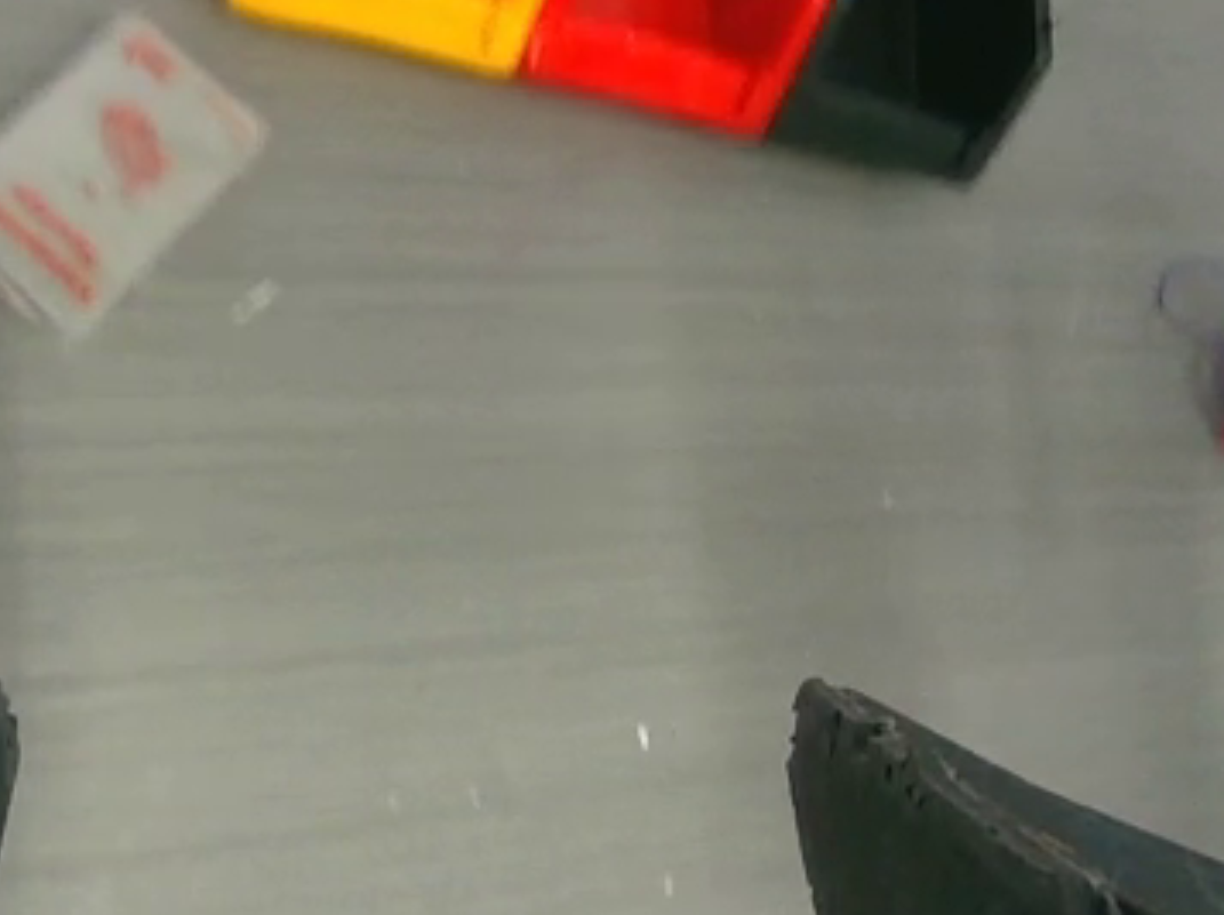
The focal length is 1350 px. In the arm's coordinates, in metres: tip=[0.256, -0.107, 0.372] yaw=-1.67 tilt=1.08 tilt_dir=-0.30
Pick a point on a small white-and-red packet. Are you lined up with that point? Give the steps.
Small white-and-red packet: at (125, 152)
Going straight down, the gripper lands at: (41, 745)
Gap right in the image: about 0.016 m
Gap up in the image: about 0.215 m
Image right, in the arm's axes = (cos(yaw), sin(yaw)) = (cos(-1.67), sin(-1.67)) = (-0.099, -0.995)
Image up, in the arm's axes = (-sin(yaw), cos(yaw)) = (0.995, -0.099)
Move = gap right * image right + gap up * image up = 0.016 * (-0.099, -0.995) + 0.215 * (0.995, -0.099) = (0.212, -0.037) m
Goal = tip + move = (0.256, -0.107) + (0.212, -0.037) = (0.468, -0.144) m
Length of the move = sqrt(0.212^2 + (-0.037)^2) = 0.215 m
Lined up (within 0.02 m)? 0.215 >= 0.02, so no
